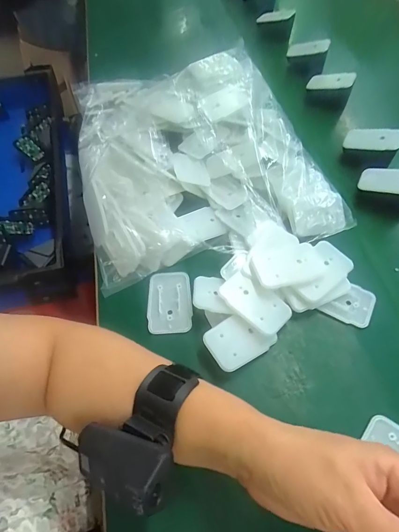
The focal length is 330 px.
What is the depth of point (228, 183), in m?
0.394
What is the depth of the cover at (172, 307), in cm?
34.5
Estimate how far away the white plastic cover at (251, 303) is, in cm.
32.2
